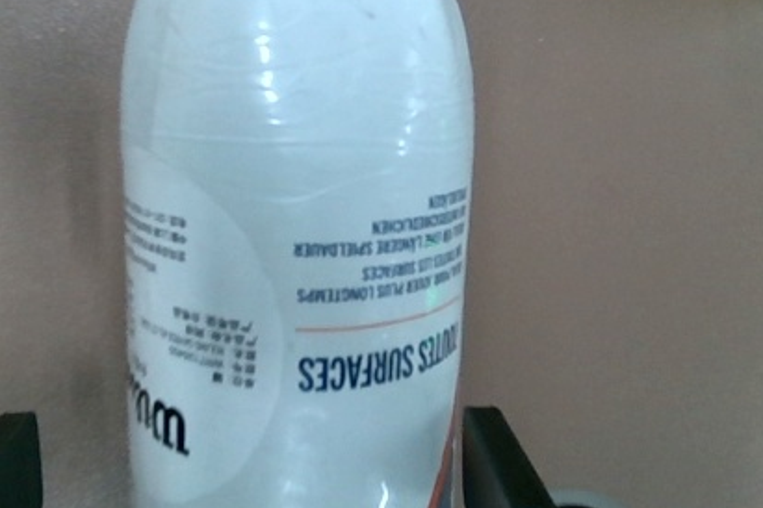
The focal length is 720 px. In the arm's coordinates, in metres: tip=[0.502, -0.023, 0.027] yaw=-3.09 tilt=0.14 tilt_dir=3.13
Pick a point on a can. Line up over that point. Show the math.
Can: at (292, 306)
Going straight down, the gripper lands at: (252, 421)
Offset right in the picture: about 0.006 m
Offset up in the picture: about 0.039 m
Picture right, in the arm's axes = (cos(yaw), sin(yaw)) = (cos(-3.09), sin(-3.09)) = (-0.999, -0.052)
Picture up, in the arm's axes = (-sin(yaw), cos(yaw)) = (0.052, -0.999)
Move = offset right * picture right + offset up * picture up = 0.006 * (-0.999, -0.052) + 0.039 * (0.052, -0.999) = (-0.004, -0.039) m
Target = tip + move = (0.502, -0.023) + (-0.004, -0.039) = (0.498, -0.062) m
Length of the move = sqrt((-0.004)^2 + (-0.039)^2) = 0.039 m
Lined up already (within 0.02 m)? 0.039 >= 0.02, so no
